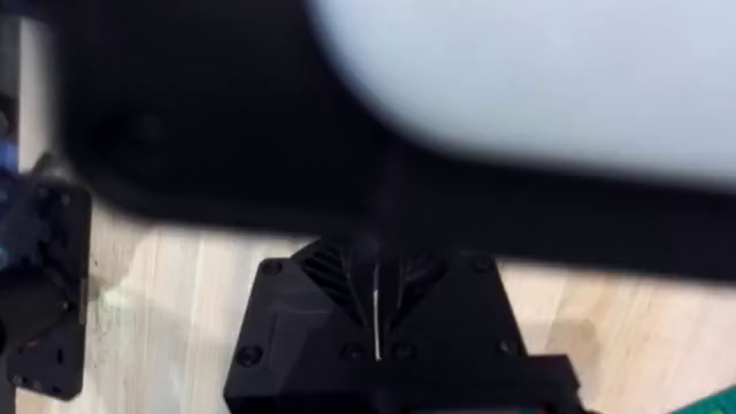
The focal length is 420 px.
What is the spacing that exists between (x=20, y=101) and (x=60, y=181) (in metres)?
0.073

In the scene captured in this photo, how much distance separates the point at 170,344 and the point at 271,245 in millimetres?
135

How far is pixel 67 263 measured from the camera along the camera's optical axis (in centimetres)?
35.5

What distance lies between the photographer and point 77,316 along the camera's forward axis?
0.369 m

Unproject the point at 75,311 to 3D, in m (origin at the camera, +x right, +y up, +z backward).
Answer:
(-0.260, -0.096, -0.367)

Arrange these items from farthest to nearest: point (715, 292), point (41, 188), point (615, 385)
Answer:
point (41, 188) > point (615, 385) > point (715, 292)

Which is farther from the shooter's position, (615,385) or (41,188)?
(41,188)

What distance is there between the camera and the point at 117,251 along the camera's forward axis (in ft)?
1.173

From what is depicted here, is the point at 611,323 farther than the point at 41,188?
No

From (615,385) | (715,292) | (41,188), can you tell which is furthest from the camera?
(41,188)

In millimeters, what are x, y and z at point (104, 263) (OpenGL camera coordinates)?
(-232, -54, -362)

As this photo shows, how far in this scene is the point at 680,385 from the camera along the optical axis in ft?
1.009

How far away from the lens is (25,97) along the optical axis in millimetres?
343

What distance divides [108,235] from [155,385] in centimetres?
14.2

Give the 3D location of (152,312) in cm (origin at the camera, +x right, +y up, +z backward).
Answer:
(-19.1, -9.6, -36.4)

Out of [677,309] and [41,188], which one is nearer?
[677,309]

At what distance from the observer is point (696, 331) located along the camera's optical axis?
0.299m

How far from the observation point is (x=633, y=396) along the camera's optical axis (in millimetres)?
314

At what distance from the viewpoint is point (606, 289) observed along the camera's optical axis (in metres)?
0.303

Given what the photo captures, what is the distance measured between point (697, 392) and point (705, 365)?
0.89 inches

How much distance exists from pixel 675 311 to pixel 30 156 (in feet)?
1.702

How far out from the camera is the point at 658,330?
0.303 meters

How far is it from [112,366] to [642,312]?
443 millimetres
